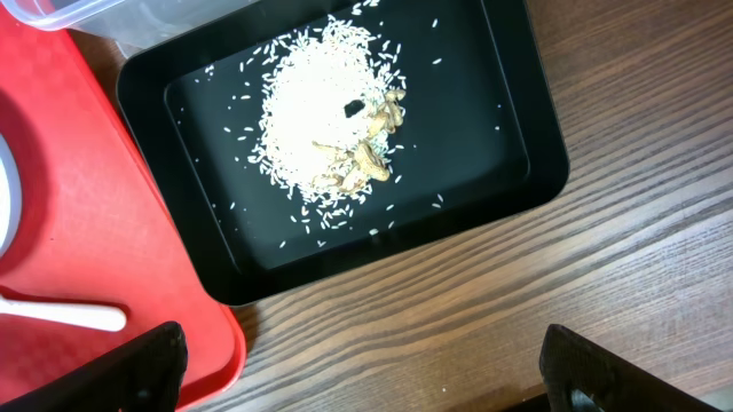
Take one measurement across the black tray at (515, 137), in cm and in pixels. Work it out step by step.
True size ≈ 27.0 cm
Edges: (159, 183), (538, 57)
Size in the image = √((538 - 159)² + (183 - 57)²) = 399 px
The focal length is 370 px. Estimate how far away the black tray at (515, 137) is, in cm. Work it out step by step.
Distance from the camera = focal length · true size / size in the image = 370 · 27.0 / 399 = 25.0 cm
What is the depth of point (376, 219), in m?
0.292
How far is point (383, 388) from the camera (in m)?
0.321
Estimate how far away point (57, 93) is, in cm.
28.6
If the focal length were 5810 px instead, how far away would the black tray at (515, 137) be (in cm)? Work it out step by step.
Distance from the camera = focal length · true size / size in the image = 5810 · 27.0 / 399 = 393.2 cm
